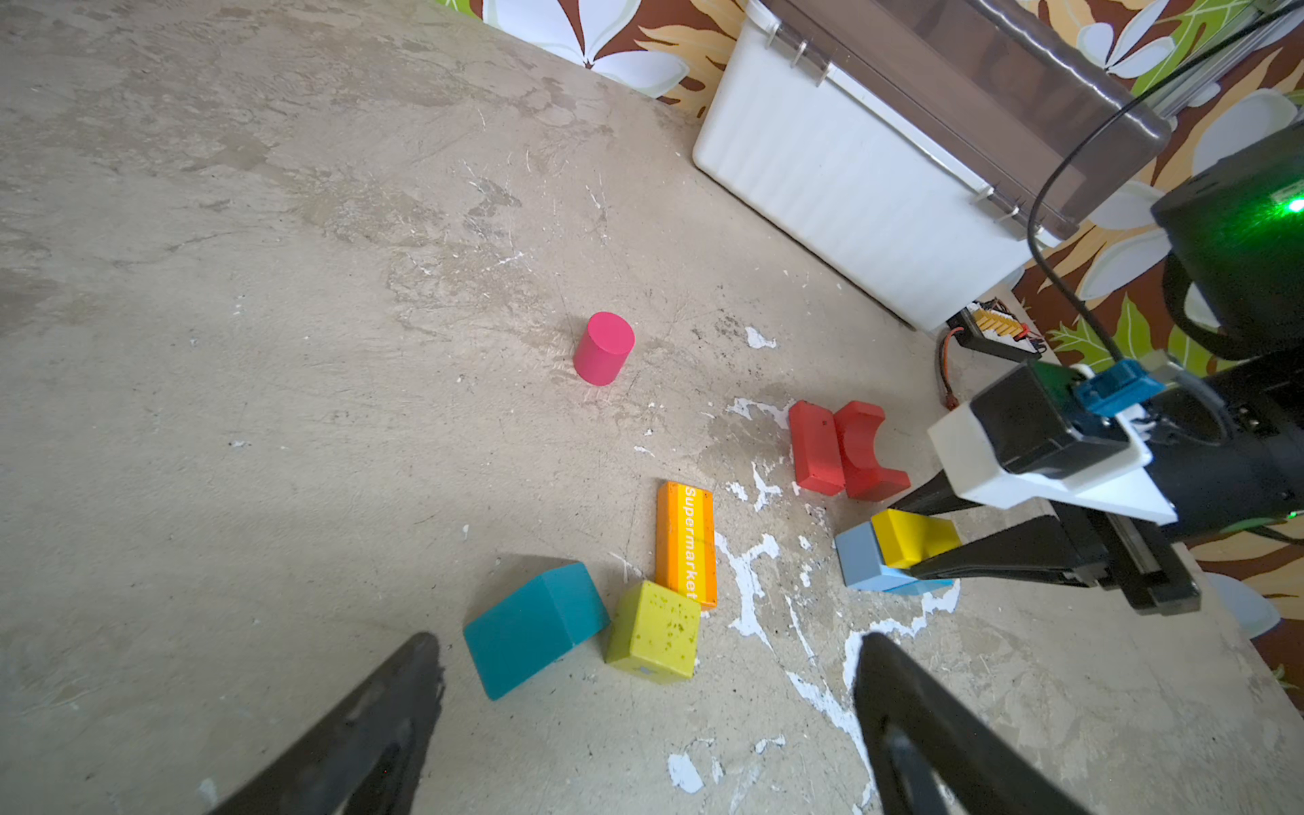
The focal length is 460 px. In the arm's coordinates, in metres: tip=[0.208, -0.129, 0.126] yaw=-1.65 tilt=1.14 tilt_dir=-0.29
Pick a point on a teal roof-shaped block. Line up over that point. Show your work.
Teal roof-shaped block: at (532, 629)
Going straight down, the gripper lands at: (521, 714)
Offset right in the picture ≈ -0.004 m
Offset up in the picture ≈ 0.026 m
Picture right, in the arm's axes = (cos(yaw), sin(yaw)) = (cos(-1.65), sin(-1.65)) = (-0.079, -0.997)
Picture up, in the arm's axes = (-sin(yaw), cos(yaw)) = (0.997, -0.079)
Move = offset right × picture right + offset up × picture up = -0.004 × (-0.079, -0.997) + 0.026 × (0.997, -0.079) = (0.026, 0.002) m
Target = tip + move = (0.208, -0.129) + (0.026, 0.002) = (0.234, -0.127) m
Length of the move = √(0.026² + 0.002²) = 0.026 m
Lined up already (within 0.02 m)? 0.026 ≥ 0.02, so no
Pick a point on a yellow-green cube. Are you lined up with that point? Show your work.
Yellow-green cube: at (653, 630)
Going straight down, the gripper lands at: (521, 714)
Offset right in the picture ≈ 0.045 m
Offset up in the picture ≈ 0.027 m
Picture right, in the arm's axes = (cos(yaw), sin(yaw)) = (cos(-1.65), sin(-1.65)) = (-0.079, -0.997)
Picture up, in the arm's axes = (-sin(yaw), cos(yaw)) = (0.997, -0.079)
Move = offset right × picture right + offset up × picture up = 0.045 × (-0.079, -0.997) + 0.027 × (0.997, -0.079) = (0.023, -0.047) m
Target = tip + move = (0.208, -0.129) + (0.023, -0.047) = (0.231, -0.176) m
Length of the move = √(0.023² + (-0.047)²) = 0.052 m
Lined up (within 0.02 m)? 0.052 ≥ 0.02, so no
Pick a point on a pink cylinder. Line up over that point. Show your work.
Pink cylinder: at (603, 348)
Going straight down, the gripper lands at: (521, 714)
Offset right in the picture ≈ 0.015 m
Offset up in the picture ≈ 0.161 m
Picture right, in the arm's axes = (cos(yaw), sin(yaw)) = (cos(-1.65), sin(-1.65)) = (-0.079, -0.997)
Picture up, in the arm's axes = (-sin(yaw), cos(yaw)) = (0.997, -0.079)
Move = offset right × picture right + offset up × picture up = 0.015 × (-0.079, -0.997) + 0.161 × (0.997, -0.079) = (0.159, -0.028) m
Target = tip + move = (0.208, -0.129) + (0.159, -0.028) = (0.367, -0.157) m
Length of the move = √(0.159² + (-0.028)²) = 0.161 m
Lined up already (within 0.02 m)? 0.161 ≥ 0.02, so no
